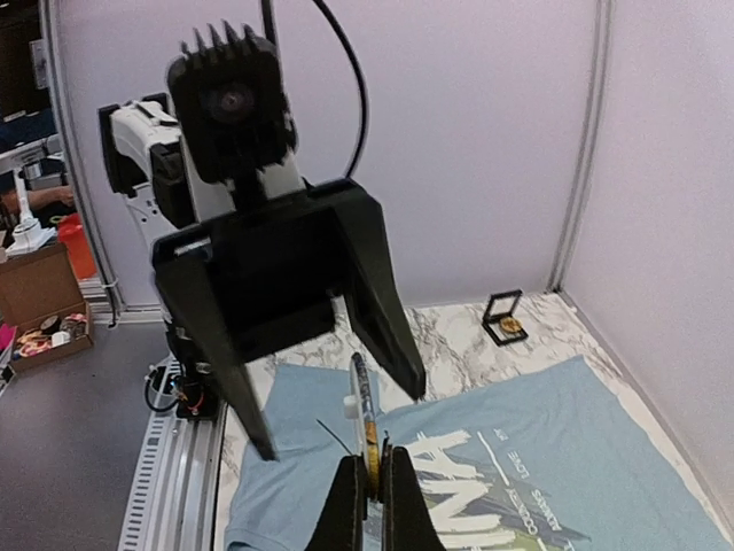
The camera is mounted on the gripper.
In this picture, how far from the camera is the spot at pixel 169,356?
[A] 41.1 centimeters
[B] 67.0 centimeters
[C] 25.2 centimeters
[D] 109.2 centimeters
B
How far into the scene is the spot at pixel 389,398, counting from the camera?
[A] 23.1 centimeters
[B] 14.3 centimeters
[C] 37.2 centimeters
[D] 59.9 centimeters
D
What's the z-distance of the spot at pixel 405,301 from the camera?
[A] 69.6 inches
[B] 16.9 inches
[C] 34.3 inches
C
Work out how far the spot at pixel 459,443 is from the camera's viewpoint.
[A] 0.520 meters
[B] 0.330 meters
A
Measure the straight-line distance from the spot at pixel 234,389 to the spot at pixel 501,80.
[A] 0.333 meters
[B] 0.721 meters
B
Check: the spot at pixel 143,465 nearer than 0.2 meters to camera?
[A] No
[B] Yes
A
